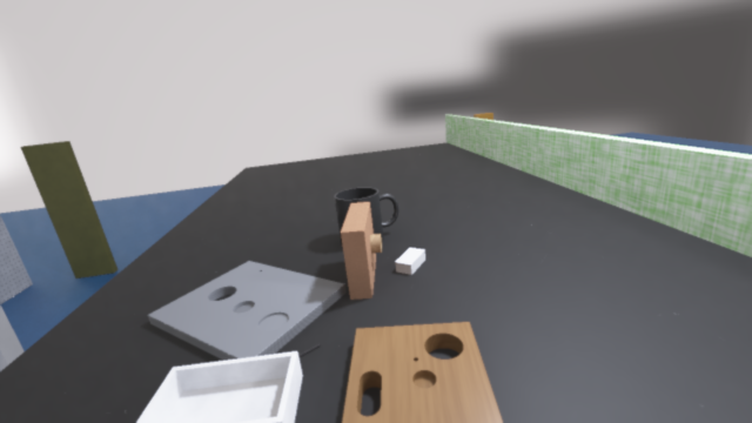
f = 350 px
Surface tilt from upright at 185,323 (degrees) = 90°
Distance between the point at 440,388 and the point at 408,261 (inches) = 10.1 in
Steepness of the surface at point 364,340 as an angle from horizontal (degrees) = 0°
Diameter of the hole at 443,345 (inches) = 1.6 in
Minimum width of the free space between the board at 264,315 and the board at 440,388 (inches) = 3.1 in
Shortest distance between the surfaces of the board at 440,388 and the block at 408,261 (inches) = 6.0 in
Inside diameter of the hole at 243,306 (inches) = 1.1 in
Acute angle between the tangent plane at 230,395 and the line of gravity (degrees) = 90°
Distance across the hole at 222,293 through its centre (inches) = 1.6 in
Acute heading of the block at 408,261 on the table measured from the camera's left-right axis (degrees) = 60°
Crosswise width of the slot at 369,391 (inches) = 0.8 in
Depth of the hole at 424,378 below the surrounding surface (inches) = 0.3 in
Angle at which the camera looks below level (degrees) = 18°
